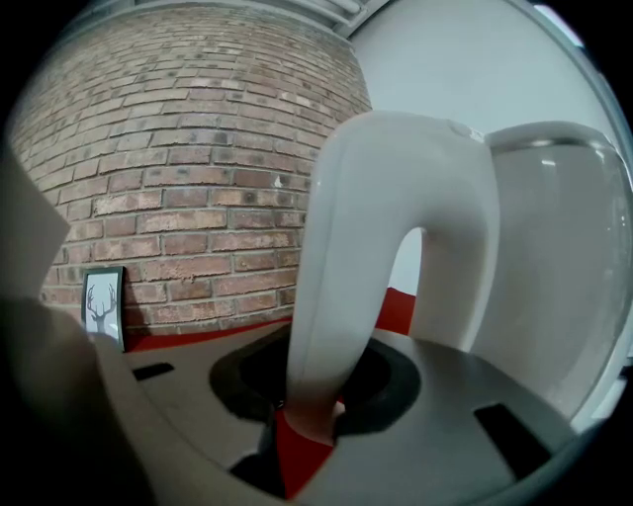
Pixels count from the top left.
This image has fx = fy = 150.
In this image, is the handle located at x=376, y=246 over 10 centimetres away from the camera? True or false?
false
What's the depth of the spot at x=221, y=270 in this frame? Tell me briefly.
The spot at x=221, y=270 sits about 34.5 centimetres away.
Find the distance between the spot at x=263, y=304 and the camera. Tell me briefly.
Approximately 40.3 centimetres.
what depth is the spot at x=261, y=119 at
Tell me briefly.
Maybe 36.3 centimetres.
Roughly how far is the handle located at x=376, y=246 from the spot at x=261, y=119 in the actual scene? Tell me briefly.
Roughly 54.8 centimetres in a straight line.
